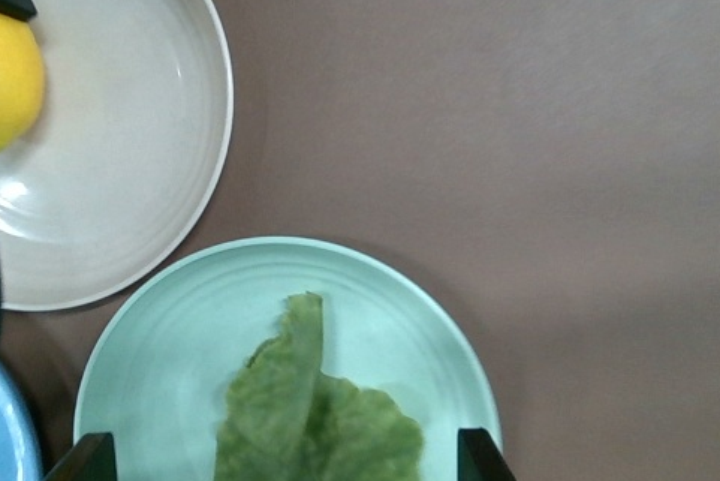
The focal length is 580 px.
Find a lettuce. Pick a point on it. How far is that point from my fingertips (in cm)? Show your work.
Where the fingertips would meet: pixel (288, 438), depth ~ 16.4 cm
Lettuce: pixel (315, 469), depth ~ 27.4 cm
Ahead = object depth - fingertip depth = 27.4 - 16.4 = 11.0 cm
Right of the fingertips ~ 0.5 cm
Down from the fingertips ~ 5.5 cm
Straight-line distance = sqrt(ahead**2 + right**2 + down**2) = sqrt(11.0**2 + 0.5**2 + 5.5**2) = 12.3 cm
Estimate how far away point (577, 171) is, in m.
0.271
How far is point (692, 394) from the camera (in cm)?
27.1
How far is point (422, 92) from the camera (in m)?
0.276
